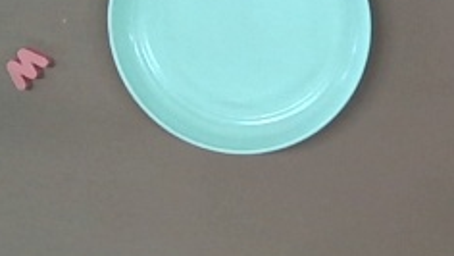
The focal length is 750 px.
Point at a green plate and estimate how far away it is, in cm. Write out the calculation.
Location: (241, 12)
Edges: (108, 23), (370, 23)
Size in pixels = 370 - 108 = 262 px
True size ≈ 19.9 cm
Depth = focal length * true size / size in pixels = 750 * 19.9 / 262 = 57.0 cm
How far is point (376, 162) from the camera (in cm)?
59.5
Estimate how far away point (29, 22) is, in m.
0.596
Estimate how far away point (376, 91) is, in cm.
58.5
